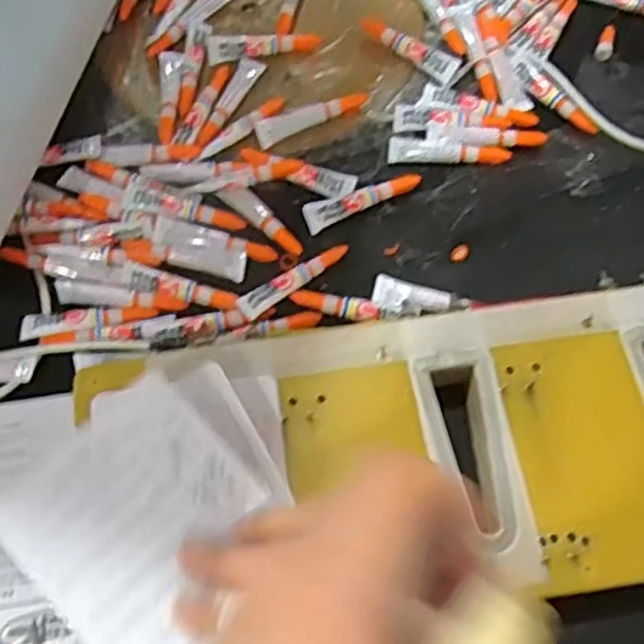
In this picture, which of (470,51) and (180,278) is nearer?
(180,278)

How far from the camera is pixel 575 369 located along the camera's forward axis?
0.428 m

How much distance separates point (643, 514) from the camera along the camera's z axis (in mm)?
396

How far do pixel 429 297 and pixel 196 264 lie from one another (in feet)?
0.520

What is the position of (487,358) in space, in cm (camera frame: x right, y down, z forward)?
(9.8, 2.2, 42.9)

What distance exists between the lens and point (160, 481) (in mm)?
363

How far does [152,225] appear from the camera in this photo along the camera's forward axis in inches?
19.68

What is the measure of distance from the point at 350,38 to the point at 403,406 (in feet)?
1.002

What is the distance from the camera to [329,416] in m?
0.419

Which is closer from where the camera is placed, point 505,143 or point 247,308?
point 247,308

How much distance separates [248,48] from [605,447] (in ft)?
1.245

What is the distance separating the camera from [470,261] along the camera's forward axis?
0.494 meters

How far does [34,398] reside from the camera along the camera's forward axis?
451 millimetres

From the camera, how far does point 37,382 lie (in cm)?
45.5

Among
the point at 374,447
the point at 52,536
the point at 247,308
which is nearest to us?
the point at 52,536

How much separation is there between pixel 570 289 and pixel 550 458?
0.396ft

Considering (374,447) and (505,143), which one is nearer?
(374,447)

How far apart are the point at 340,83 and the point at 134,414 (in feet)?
1.014

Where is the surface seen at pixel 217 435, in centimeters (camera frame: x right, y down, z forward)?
(-5.6, 6.0, 38.0)

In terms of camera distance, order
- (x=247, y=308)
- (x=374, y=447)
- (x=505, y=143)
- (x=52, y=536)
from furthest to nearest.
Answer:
1. (x=505, y=143)
2. (x=247, y=308)
3. (x=374, y=447)
4. (x=52, y=536)

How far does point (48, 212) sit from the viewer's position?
500 mm

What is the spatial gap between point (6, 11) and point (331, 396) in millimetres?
323

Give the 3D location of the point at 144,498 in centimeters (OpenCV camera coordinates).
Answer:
(-8.9, 8.9, 35.9)
